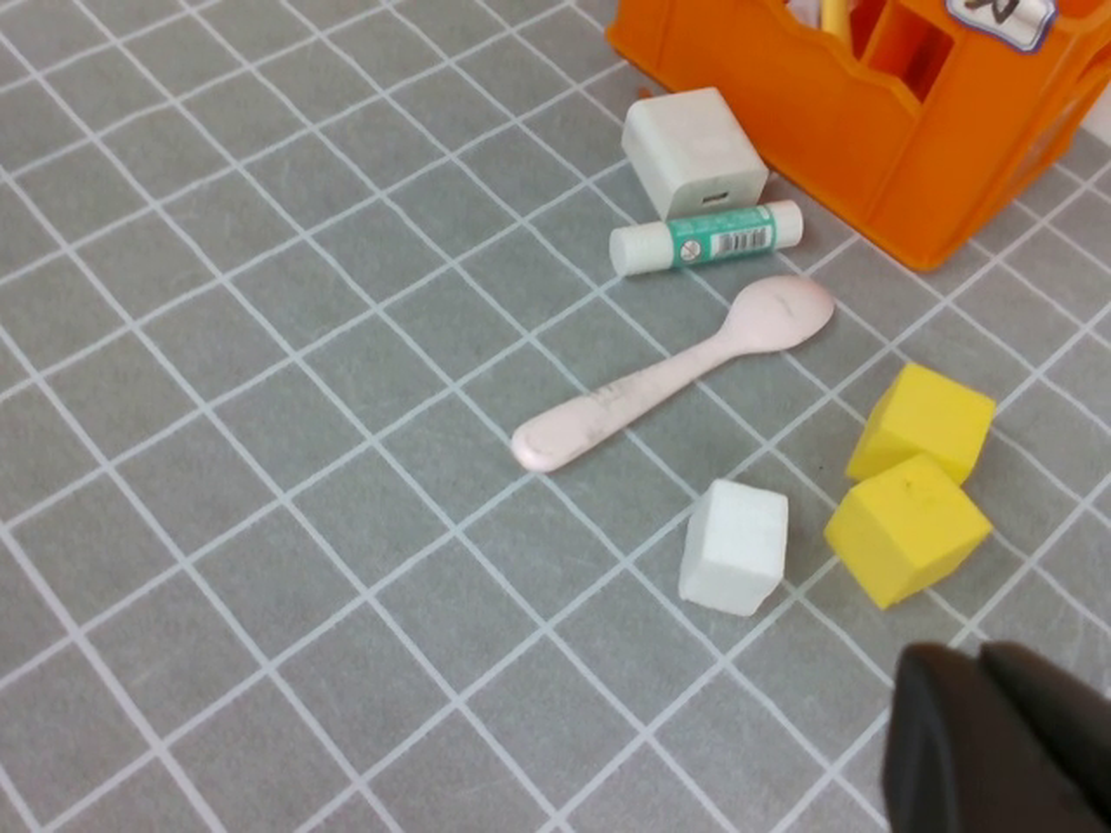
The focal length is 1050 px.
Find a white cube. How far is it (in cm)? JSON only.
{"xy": [731, 571], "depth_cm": 35.1}
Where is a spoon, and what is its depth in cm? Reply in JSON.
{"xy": [776, 313], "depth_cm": 44.0}
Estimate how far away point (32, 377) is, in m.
0.40
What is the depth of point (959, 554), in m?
0.37
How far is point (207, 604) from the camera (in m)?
0.36
